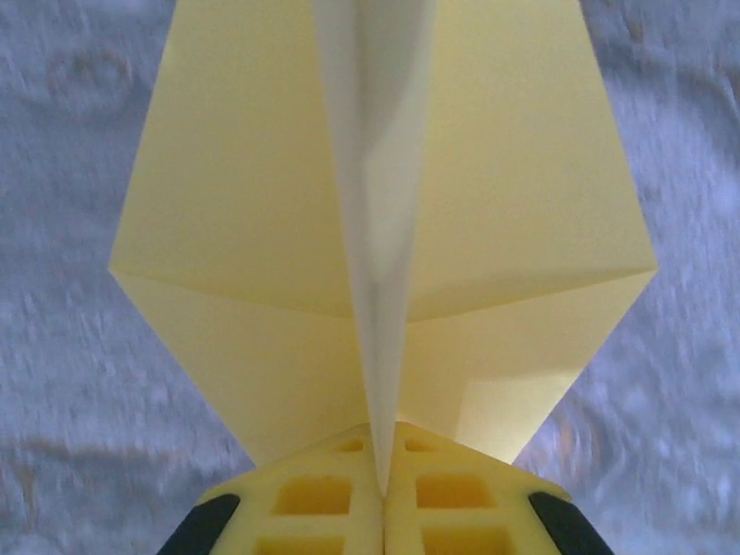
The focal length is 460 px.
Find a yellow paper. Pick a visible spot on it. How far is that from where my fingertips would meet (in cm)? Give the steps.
Where the fingertips would meet: pixel (382, 448), depth: about 9.3 cm
Yellow paper: pixel (382, 187), depth: about 8.0 cm
Forward = object depth - fingertip depth = 8.0 - 9.3 = -1.3 cm
Right of the fingertips: about 0.0 cm
Down from the fingertips: about -5.1 cm
Straight-line distance = sqrt(forward^2 + right^2 + down^2) = sqrt((-1.3)^2 + 0.0^2 + (-5.1)^2) = 5.3 cm
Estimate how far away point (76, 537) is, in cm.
14.4
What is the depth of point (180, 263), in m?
0.080
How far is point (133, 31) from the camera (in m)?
0.122
